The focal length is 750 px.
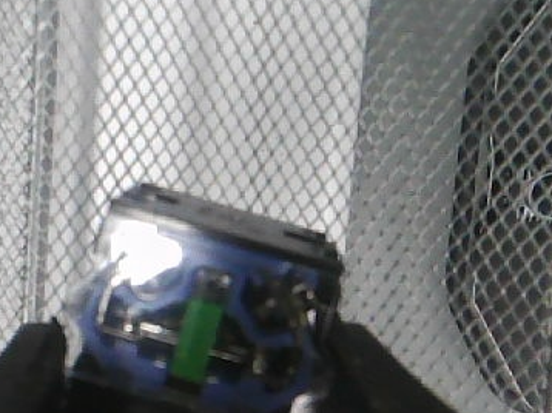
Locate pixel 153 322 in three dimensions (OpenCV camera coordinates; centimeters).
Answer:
(-1.7, 1.6, 10.5)

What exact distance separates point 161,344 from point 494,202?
0.576 ft

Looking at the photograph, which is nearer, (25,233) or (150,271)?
(150,271)

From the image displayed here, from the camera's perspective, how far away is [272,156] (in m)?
0.249

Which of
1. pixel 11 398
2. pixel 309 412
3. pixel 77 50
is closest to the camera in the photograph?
pixel 11 398

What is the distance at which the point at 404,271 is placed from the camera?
0.840 ft

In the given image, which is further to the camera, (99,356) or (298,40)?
(298,40)

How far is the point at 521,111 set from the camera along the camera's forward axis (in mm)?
252

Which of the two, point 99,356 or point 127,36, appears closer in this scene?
point 99,356

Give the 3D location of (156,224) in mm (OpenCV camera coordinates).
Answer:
(-17, 3, 107)

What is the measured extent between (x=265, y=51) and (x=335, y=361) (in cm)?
15.4

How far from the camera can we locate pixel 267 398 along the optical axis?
0.106 m

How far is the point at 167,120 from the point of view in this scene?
9.74 inches

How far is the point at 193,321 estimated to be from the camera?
0.105 meters

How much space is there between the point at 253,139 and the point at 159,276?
0.481 ft

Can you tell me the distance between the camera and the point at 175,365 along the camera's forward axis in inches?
4.11

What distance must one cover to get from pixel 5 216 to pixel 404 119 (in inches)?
5.39

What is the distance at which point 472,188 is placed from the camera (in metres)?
0.256

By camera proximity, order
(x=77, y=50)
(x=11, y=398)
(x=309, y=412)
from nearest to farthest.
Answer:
(x=11, y=398), (x=309, y=412), (x=77, y=50)

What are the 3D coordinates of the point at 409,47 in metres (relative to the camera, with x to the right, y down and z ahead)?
(0.042, -0.051, 0.249)

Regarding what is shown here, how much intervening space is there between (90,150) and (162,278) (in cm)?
15.2

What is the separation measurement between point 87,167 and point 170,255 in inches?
5.99

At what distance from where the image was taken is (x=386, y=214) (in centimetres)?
25.3
